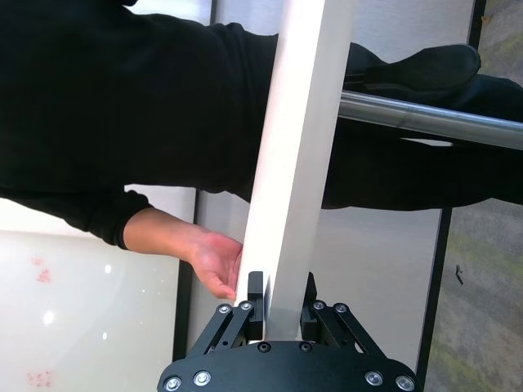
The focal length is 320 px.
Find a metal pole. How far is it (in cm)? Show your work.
Position in the image: (358, 106)
Opposite edges: (430, 133), (434, 107)
Apparent size = sqrt((434 - 430)^2 + (133 - 107)^2) = 26 px
Physical size ≈ 2.6 cm
Distance from the camera = focal length * physical size / apparent size = 320 * 2.6 / 26 = 32.0 cm
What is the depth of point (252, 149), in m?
0.637
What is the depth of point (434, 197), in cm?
71.4
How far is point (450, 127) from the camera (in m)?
0.333
